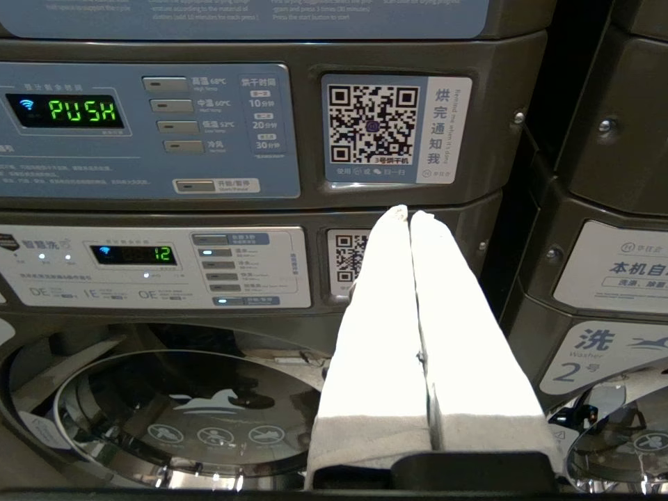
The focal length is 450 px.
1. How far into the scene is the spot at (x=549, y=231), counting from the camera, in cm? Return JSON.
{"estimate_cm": 41.6}
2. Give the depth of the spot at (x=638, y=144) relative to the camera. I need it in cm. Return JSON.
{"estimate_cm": 32.3}
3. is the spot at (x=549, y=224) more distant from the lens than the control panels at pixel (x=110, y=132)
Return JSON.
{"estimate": true}
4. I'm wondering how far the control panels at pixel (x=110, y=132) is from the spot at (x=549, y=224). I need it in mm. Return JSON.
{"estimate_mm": 369}
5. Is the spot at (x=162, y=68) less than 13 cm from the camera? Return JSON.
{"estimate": false}
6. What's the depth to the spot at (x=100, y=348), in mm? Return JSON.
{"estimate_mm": 547}
